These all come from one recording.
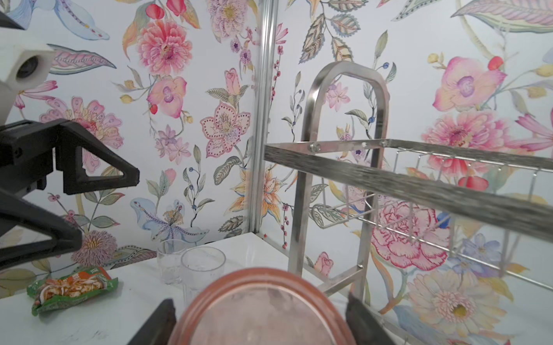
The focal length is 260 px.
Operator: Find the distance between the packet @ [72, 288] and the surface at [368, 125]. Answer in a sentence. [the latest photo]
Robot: A string stretched from the packet @ [72, 288] to the surface at [368, 125] would measure 66 centimeters.
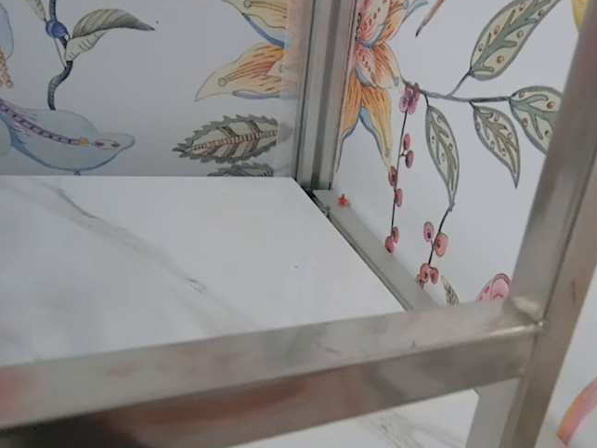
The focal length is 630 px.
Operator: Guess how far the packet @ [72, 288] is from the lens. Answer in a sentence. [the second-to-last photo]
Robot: From where the picture was taken, the packet @ [72, 288] is about 45 centimeters away.
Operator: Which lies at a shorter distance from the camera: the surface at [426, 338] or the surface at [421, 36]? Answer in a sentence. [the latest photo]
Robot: Of the surface at [421, 36] and the surface at [426, 338], the one nearer the lens is the surface at [426, 338].
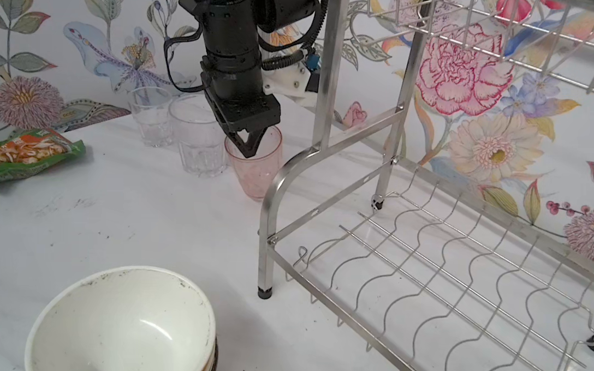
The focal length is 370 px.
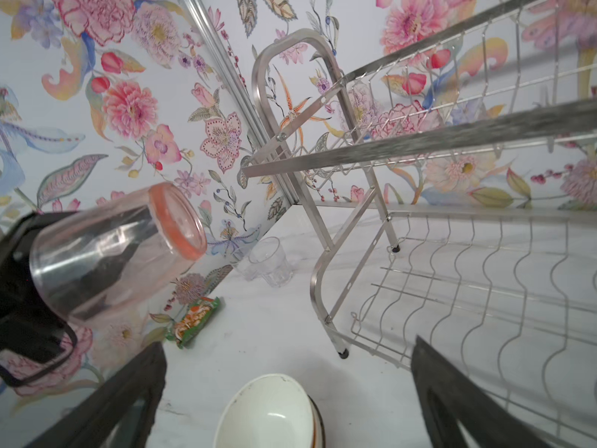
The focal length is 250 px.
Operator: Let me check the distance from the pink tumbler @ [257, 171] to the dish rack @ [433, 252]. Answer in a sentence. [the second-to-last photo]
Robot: The distance separating the pink tumbler @ [257, 171] and the dish rack @ [433, 252] is roughly 26 centimeters.
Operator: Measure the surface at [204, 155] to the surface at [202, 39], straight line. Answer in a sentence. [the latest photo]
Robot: The distance from the surface at [204, 155] to the surface at [202, 39] is 31 centimeters.
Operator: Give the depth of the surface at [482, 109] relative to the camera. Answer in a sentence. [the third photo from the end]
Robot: From where the picture was taken, the surface at [482, 109] is about 42 centimeters away.
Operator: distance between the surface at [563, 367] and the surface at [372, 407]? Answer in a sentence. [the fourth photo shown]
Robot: The distance from the surface at [563, 367] to the surface at [372, 407] is 22 centimeters.
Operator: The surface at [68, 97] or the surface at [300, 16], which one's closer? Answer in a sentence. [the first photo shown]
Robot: Looking at the surface at [300, 16] and the surface at [68, 97], what sits nearer the lens is the surface at [68, 97].
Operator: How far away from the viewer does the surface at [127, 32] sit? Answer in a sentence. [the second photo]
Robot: Judging by eye, the surface at [127, 32] is 56 centimeters from the camera.
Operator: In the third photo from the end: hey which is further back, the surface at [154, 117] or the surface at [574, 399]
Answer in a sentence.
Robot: Given the surface at [154, 117] and the surface at [574, 399], the farther one from the lens is the surface at [154, 117].
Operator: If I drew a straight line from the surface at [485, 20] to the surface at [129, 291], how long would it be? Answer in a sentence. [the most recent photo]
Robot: The distance from the surface at [485, 20] to the surface at [129, 291] is 40 centimeters.
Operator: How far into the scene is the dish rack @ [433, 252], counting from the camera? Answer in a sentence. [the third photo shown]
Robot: The camera is separated from the dish rack @ [433, 252] by 48 centimeters.
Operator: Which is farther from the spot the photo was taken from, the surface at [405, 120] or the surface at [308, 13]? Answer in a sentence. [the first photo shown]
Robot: Between the surface at [405, 120] and the surface at [308, 13], the more distant from the lens is the surface at [308, 13].
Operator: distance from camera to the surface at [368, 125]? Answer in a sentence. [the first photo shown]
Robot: The distance between the lens and the surface at [368, 125] is 59 centimeters.
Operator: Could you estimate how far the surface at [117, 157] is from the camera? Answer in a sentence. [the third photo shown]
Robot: Judging by eye, the surface at [117, 157] is 59 centimeters from the camera.
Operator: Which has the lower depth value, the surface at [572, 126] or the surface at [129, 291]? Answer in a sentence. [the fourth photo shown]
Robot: Of the surface at [572, 126] and the surface at [129, 291], the shallower in depth is the surface at [572, 126].
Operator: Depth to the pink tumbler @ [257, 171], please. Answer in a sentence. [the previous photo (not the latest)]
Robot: From the lens, the pink tumbler @ [257, 171] is about 52 centimeters away.
